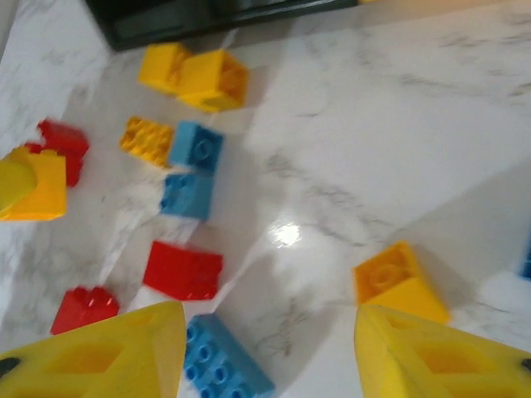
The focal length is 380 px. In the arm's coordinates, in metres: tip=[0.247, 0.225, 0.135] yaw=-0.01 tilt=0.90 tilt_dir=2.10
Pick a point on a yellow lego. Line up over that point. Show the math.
Yellow lego: at (398, 282)
Spot straight below the gripper: (401, 310)
Offset right in the image ≈ 0.008 m
Offset up in the image ≈ 0.013 m
Image right, in the arm's axes = (cos(yaw), sin(yaw)) = (cos(-0.01), sin(-0.01)) = (1.000, -0.010)
Image up, in the arm's axes = (-sin(yaw), cos(yaw)) = (0.010, 1.000)
Move = offset right × image right + offset up × image up = 0.008 × (1.000, -0.010) + 0.013 × (0.010, 1.000) = (0.008, 0.013) m
New position = tip + move = (0.247, 0.225) + (0.008, 0.013) = (0.255, 0.238) m
Distance to move = √(0.008² + 0.013²) = 0.015 m
Already lined up (within 0.02 m)? 0.015 < 0.02, so yes
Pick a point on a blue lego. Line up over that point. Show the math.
Blue lego: at (221, 363)
Spot straight below the gripper: (401, 310)
Offset right in the image ≈ -0.100 m
Offset up in the image ≈ -0.031 m
Image right, in the arm's axes = (cos(yaw), sin(yaw)) = (cos(-0.01), sin(-0.01)) = (1.000, -0.010)
Image up, in the arm's axes = (-sin(yaw), cos(yaw)) = (0.010, 1.000)
Move = offset right × image right + offset up × image up = -0.100 × (1.000, -0.010) + (-0.031) × (0.010, 1.000) = (-0.100, -0.030) m
New position = tip + move = (0.247, 0.225) + (-0.100, -0.030) = (0.147, 0.195) m
Distance to move = √((-0.100)² + (-0.030)²) = 0.104 m
Already lined up (within 0.02 m)? 0.104 ≥ 0.02, so no
